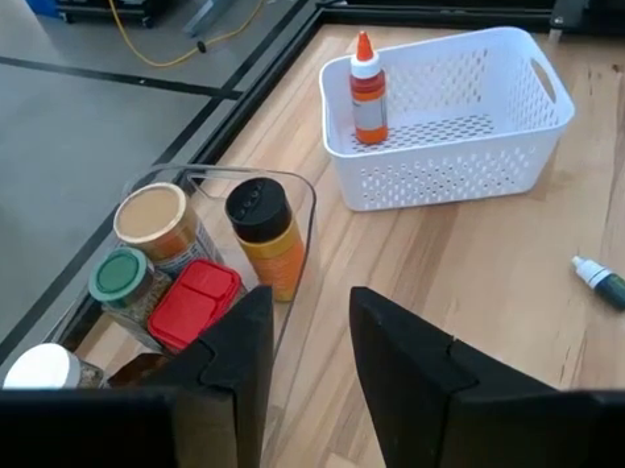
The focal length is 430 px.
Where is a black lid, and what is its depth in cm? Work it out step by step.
Position in the image: (259, 210)
Opposite edges: (232, 222), (285, 198)
Apparent size = √((285 - 232)² + (222 - 198)²) = 58 px
Actual size ≈ 4.0 cm
Depth = focal length × actual size / apparent size = 430 × 4.0 / 58 = 29.7 cm
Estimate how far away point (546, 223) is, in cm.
36.5
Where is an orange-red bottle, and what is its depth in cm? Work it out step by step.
Position in the image: (367, 70)
Opposite edges: (366, 33), (370, 142)
Apparent size = √((370 - 366)² + (142 - 33)²) = 109 px
Actual size ≈ 10.9 cm
Depth = focal length × actual size / apparent size = 430 × 10.9 / 109 = 43.0 cm
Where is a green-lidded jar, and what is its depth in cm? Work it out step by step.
Position in the image: (129, 285)
Opposite edges: (116, 321), (161, 273)
Apparent size = √((161 - 116)² + (321 - 273)²) = 66 px
Actual size ≈ 4.5 cm
Depth = focal length × actual size / apparent size = 430 × 4.5 / 66 = 29.3 cm
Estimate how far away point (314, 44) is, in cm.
61.7
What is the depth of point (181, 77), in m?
2.273
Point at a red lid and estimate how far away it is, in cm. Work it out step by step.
Position in the image: (194, 305)
Opposite edges: (166, 344), (221, 267)
Apparent size = √((221 - 166)² + (344 - 267)²) = 95 px
Actual size ≈ 6.5 cm
Depth = focal length × actual size / apparent size = 430 × 6.5 / 95 = 29.4 cm
